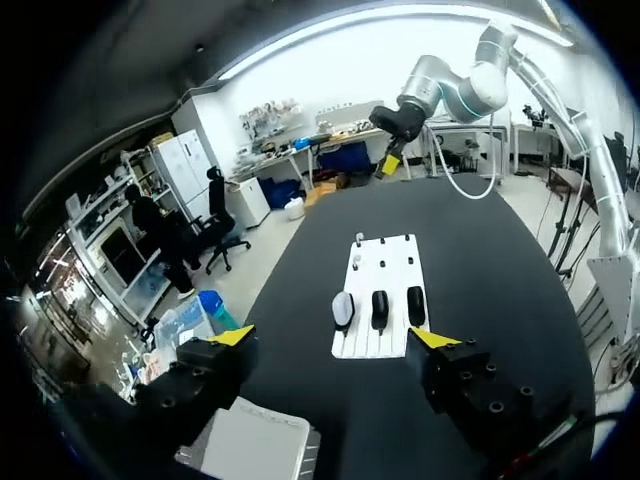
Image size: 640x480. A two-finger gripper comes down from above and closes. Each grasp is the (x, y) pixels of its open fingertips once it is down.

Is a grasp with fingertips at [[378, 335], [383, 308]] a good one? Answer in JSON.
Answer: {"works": false, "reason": "finger_hits_object"}

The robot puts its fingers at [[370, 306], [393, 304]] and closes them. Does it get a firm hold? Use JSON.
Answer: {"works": true}

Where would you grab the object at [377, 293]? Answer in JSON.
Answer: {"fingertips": [[367, 317], [395, 315]]}

